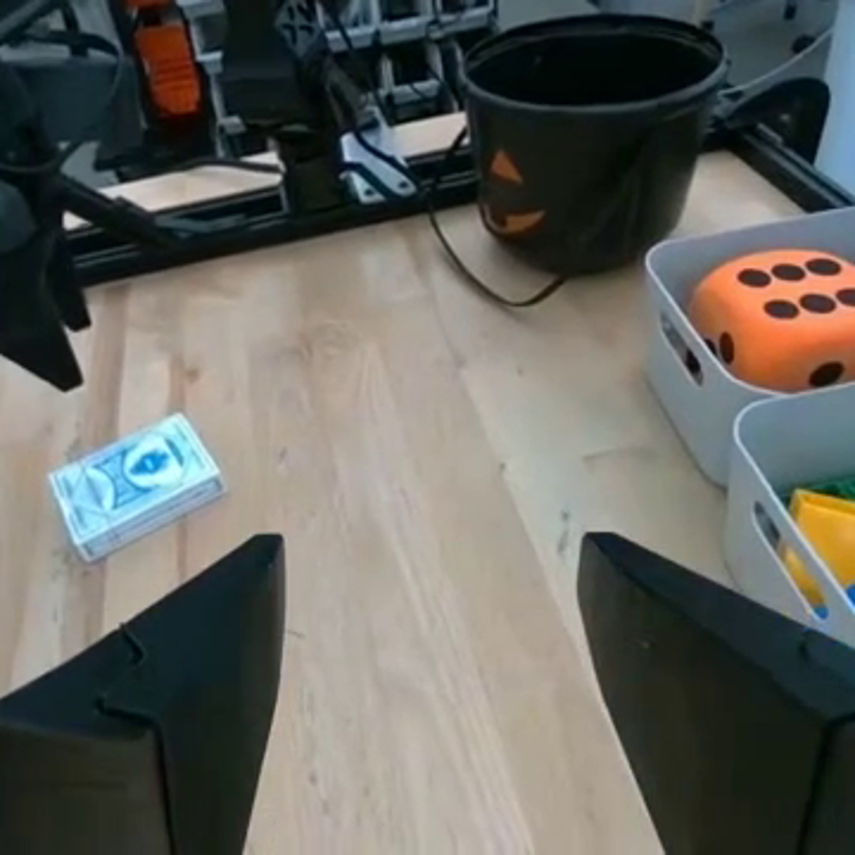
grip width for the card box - 0.093 m
